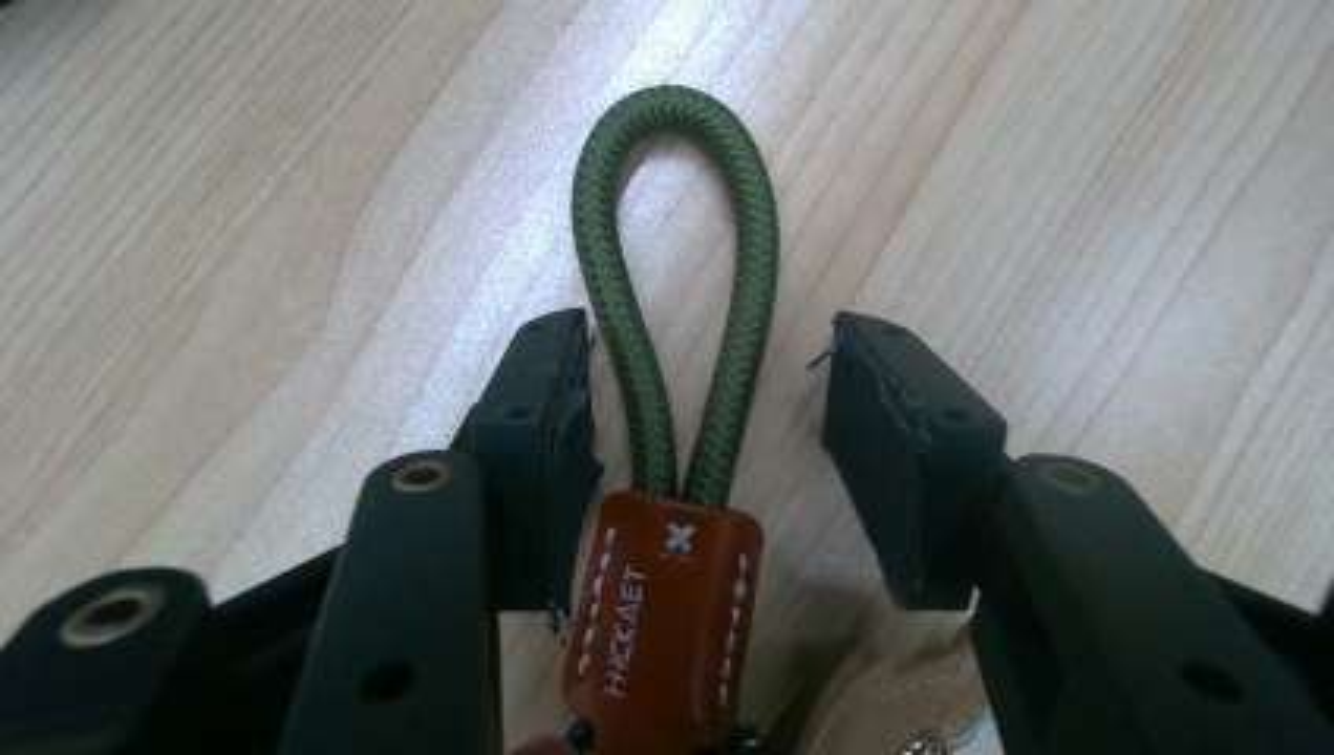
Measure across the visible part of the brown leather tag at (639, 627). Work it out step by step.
True span ≈ 2.5 cm
Opposite edges: (576, 616), (746, 647)
Span in the image = √((746 - 576)² + (647 - 616)²) = 173 px
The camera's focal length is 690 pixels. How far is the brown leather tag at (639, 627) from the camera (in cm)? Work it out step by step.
Depth = focal length × true span / span in the image = 690 × 2.5 / 173 = 10.0 cm
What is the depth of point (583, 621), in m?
0.10
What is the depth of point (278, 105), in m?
0.11
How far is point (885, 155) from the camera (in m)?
0.12
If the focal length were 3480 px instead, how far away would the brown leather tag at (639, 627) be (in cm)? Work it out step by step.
Depth = focal length × true span / span in the image = 3480 × 2.5 / 173 = 50.3 cm
